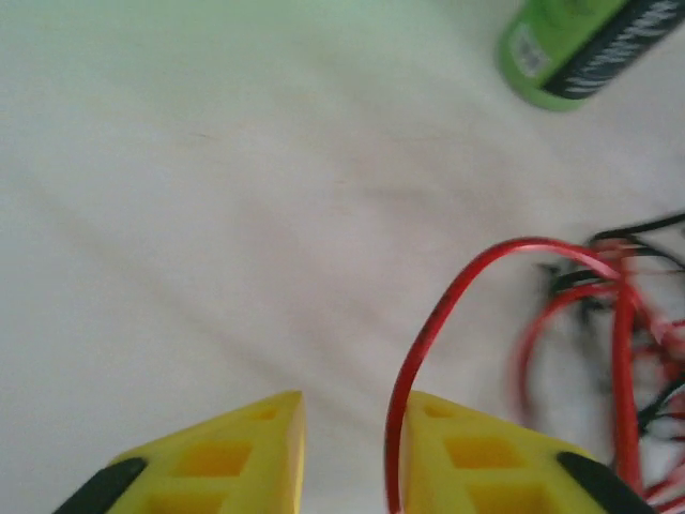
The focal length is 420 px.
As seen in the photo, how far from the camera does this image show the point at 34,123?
14.7 cm

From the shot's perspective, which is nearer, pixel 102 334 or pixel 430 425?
pixel 430 425

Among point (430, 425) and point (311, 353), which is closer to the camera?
point (430, 425)

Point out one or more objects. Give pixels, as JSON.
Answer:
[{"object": "red cable", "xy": [423, 332]}]

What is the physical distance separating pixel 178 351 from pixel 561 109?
186 millimetres

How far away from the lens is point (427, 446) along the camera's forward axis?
6.7 centimetres

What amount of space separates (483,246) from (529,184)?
3.6cm

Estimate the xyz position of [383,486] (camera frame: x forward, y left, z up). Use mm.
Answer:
(138, -13, -76)

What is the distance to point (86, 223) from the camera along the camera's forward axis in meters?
0.14

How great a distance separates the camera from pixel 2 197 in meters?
0.14

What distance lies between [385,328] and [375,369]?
0.01m

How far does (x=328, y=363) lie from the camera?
14.4 cm

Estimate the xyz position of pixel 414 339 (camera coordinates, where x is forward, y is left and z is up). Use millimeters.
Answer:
(151, -26, -30)

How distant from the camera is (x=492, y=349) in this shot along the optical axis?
15.5 cm

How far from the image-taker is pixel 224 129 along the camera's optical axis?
0.518 feet

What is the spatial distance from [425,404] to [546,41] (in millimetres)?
149

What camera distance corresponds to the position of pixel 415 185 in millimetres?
166

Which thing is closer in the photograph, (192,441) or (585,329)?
(192,441)
